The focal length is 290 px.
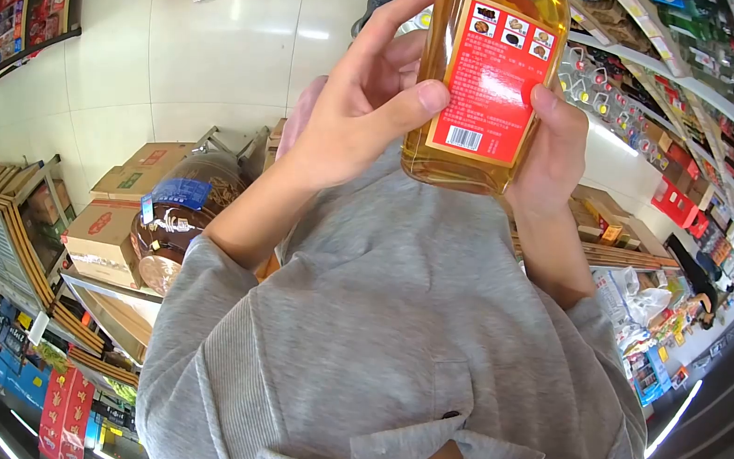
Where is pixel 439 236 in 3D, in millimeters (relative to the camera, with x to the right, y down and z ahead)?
(77, 7, 303)

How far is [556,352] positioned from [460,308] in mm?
99

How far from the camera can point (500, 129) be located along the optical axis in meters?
0.150

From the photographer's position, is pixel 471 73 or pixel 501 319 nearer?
pixel 471 73

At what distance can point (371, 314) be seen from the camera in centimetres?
20.6

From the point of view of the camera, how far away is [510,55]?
4.69 inches

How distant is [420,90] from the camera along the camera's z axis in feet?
0.450

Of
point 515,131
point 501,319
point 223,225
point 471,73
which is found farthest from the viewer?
point 223,225

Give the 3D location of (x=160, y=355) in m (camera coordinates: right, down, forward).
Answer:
(-0.152, 0.094, 0.158)

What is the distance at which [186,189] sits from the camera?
745mm

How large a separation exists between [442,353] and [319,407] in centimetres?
9.9

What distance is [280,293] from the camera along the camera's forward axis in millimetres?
204

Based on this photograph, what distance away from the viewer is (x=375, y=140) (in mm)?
166

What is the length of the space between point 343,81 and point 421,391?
20.6 cm

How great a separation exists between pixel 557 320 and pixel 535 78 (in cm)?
21.7

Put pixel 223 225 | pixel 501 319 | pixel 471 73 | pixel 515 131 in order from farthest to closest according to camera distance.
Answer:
pixel 223 225 > pixel 501 319 > pixel 515 131 > pixel 471 73

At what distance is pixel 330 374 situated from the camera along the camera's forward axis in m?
0.163

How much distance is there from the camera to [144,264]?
0.689 metres

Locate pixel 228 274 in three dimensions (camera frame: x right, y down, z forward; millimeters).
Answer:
(-142, 47, 270)

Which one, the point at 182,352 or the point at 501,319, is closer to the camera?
the point at 182,352

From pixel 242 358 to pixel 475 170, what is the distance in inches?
7.93

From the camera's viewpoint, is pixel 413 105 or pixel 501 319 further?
pixel 501 319

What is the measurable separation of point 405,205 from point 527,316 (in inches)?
6.70
